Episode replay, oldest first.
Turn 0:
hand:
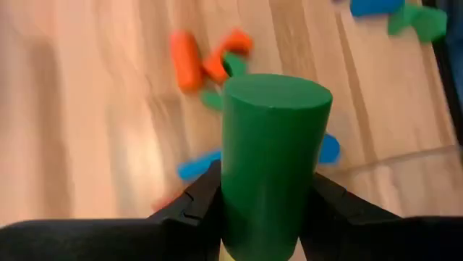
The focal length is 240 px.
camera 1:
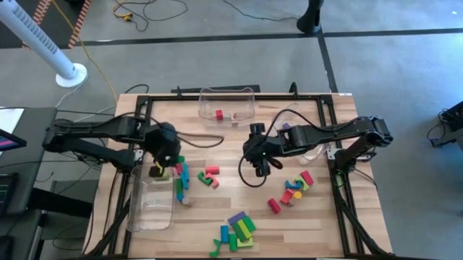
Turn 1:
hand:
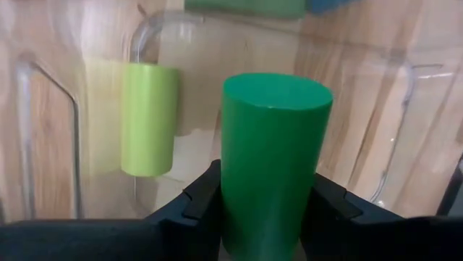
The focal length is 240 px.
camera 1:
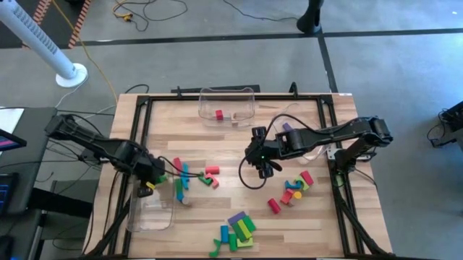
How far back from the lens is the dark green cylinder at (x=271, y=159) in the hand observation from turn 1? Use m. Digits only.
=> 0.062
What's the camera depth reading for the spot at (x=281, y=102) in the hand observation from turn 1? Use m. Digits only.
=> 0.059
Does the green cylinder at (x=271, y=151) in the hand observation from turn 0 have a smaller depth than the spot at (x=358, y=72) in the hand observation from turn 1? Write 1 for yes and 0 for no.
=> 1
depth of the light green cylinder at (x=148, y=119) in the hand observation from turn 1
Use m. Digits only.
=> 0.124
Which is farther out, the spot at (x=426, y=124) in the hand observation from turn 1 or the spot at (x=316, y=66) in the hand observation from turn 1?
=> spot at (x=426, y=124) in the hand observation from turn 1
